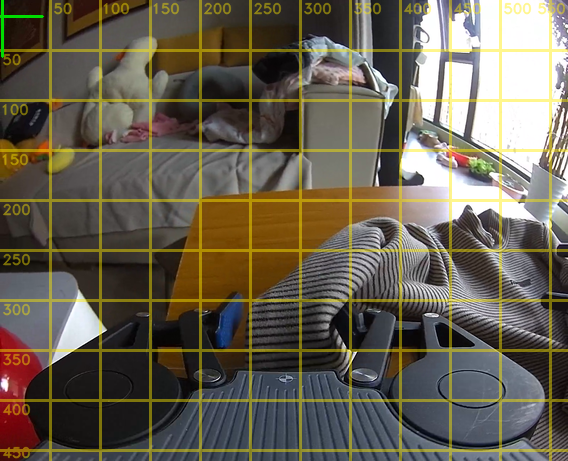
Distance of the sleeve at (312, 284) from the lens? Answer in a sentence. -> Its depth is about 14.3 cm.
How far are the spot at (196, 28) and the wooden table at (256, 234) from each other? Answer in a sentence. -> That's roughly 145.8 cm.
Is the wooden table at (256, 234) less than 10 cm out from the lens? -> No
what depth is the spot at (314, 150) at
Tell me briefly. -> Looks like 72.5 cm.
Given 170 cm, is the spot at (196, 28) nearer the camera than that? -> Yes
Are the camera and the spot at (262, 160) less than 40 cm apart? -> No
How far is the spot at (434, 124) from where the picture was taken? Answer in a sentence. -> I'd say 285.2 cm.
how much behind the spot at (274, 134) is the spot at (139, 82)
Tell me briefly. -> Around 19.3 cm deeper.
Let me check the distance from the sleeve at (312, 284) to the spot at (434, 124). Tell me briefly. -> roughly 364.1 cm
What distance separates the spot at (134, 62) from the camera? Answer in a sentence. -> I'd estimate 94.8 cm.
